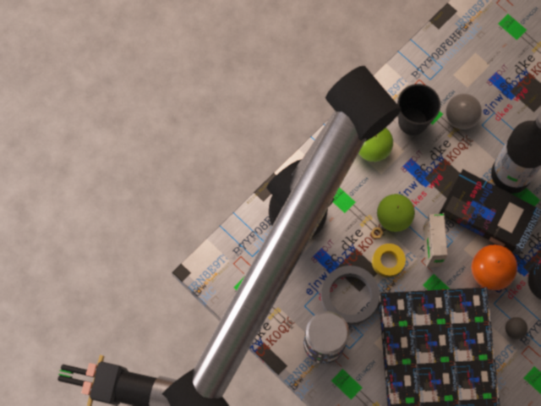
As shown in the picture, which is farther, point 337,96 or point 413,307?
point 413,307

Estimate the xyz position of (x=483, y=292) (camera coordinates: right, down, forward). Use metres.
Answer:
(0.377, 0.158, 2.283)

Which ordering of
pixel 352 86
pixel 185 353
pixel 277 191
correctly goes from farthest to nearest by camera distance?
pixel 185 353, pixel 277 191, pixel 352 86

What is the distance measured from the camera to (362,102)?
1.98 metres

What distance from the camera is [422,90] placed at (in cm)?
236.6

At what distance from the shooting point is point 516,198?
7.702ft

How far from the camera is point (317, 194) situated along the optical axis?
6.621 ft

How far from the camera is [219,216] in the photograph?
3.26 m

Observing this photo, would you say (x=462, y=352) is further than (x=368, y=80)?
Yes

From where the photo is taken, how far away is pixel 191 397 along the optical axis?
2.07m

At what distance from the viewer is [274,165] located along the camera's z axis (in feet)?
10.84

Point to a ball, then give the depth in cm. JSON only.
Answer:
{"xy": [516, 328], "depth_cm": 227.9}

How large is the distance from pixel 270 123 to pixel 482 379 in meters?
1.27

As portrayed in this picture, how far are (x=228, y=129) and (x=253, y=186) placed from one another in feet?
0.54

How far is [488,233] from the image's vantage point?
2.33m

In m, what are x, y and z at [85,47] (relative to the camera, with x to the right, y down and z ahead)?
(-0.486, -0.408, 3.387)

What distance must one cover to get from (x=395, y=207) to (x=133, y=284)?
42.40 inches

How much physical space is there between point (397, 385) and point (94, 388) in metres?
0.52
